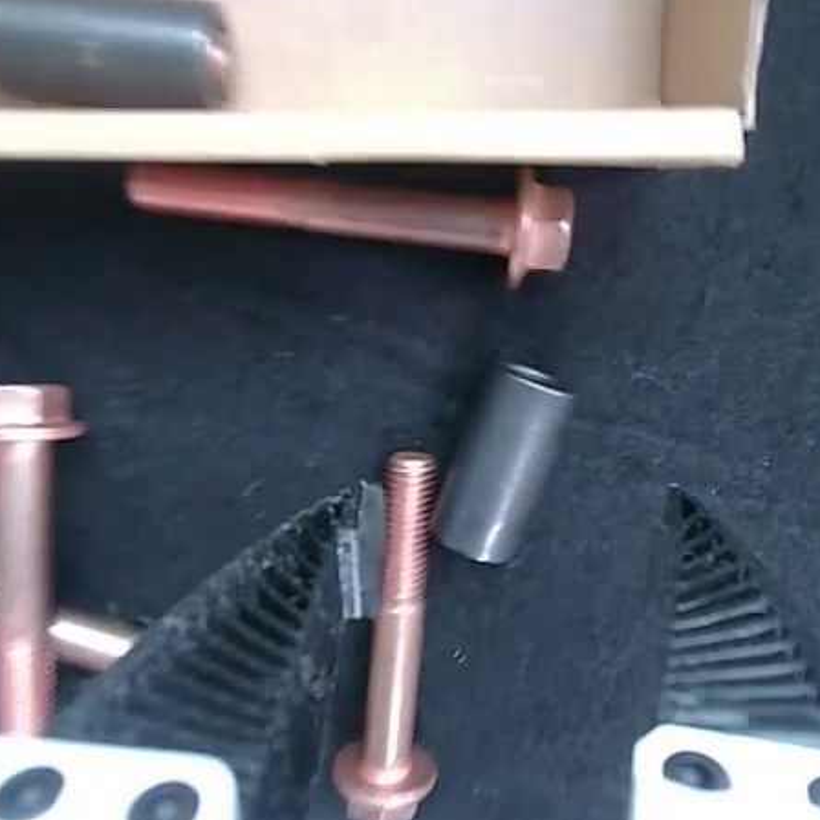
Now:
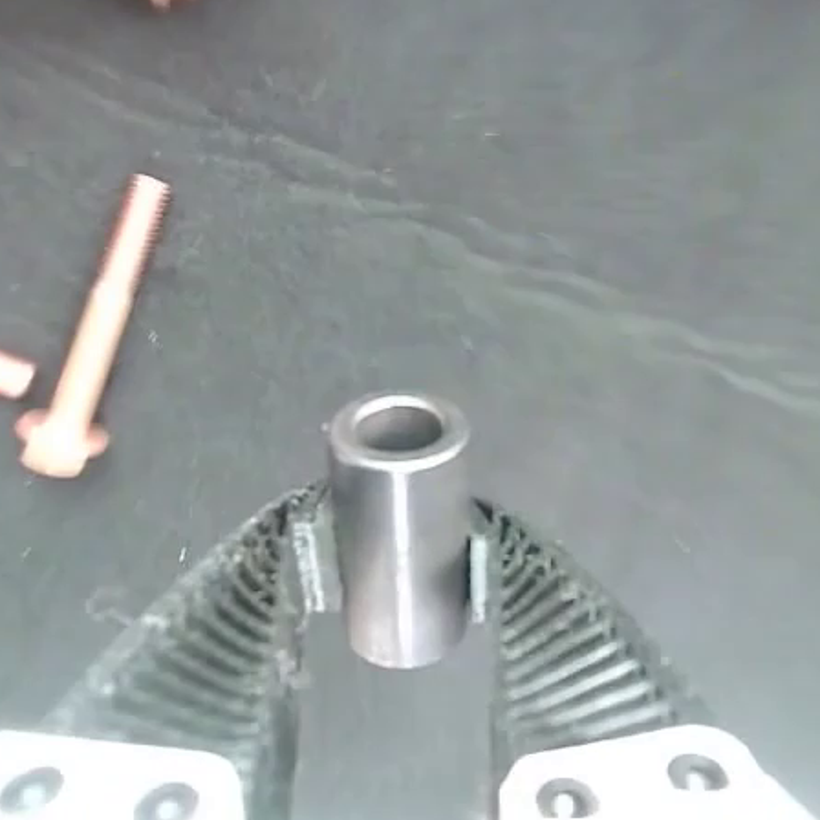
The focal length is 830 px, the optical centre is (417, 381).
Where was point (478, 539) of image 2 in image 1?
moved
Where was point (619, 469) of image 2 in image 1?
out of view
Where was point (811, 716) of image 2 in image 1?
out of view
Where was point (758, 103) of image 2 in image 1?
out of view
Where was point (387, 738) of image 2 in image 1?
out of view
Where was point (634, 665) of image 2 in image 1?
on the gripper
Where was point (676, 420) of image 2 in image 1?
out of view
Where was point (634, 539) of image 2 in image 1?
out of view
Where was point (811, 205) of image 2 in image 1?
out of view
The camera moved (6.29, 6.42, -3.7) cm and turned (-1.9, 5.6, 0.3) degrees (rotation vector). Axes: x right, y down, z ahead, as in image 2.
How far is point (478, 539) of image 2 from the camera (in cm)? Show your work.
In image 1: it moved, so can't triangulate
Depth: about 12.0 cm
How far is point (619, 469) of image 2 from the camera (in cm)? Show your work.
In image 1: out of view, so can't triangulate
Depth: about 23.7 cm
